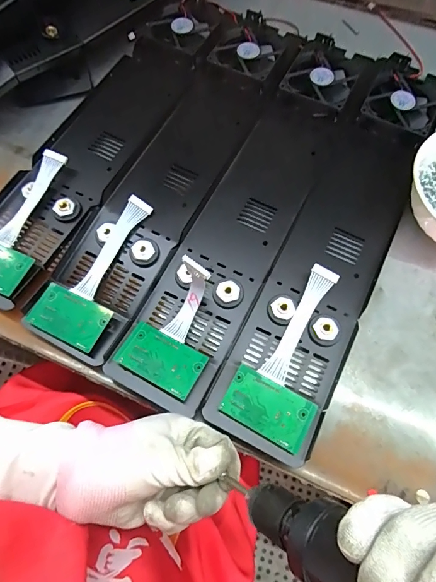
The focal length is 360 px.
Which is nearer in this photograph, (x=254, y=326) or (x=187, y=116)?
(x=254, y=326)

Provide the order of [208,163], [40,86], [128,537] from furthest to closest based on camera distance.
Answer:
[40,86], [208,163], [128,537]

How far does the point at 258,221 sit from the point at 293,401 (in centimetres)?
18.7

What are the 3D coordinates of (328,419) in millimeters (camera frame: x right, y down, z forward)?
(100, 116, 322)

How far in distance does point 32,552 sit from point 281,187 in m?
0.38

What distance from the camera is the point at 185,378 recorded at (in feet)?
1.03

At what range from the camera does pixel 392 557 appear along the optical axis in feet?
0.41

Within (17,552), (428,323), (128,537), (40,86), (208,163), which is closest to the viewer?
(17,552)

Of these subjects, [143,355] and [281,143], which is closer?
[143,355]

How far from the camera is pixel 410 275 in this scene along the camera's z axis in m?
0.37

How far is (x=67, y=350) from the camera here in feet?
1.11

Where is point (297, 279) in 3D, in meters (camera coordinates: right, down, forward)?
(0.080, -0.011, 0.358)

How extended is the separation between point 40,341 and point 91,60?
1.237ft

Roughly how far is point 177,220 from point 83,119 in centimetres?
19.2

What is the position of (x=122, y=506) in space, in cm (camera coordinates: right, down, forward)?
(-6.8, 15.3, 25.3)

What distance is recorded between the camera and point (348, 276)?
36.0 centimetres

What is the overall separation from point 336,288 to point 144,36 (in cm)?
41.5

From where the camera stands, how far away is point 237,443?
0.31m

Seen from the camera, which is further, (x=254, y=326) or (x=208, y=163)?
(x=208, y=163)

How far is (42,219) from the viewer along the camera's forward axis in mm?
390

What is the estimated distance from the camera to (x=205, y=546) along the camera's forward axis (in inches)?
14.75

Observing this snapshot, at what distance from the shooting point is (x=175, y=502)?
0.24 meters

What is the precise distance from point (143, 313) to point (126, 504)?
0.532 ft
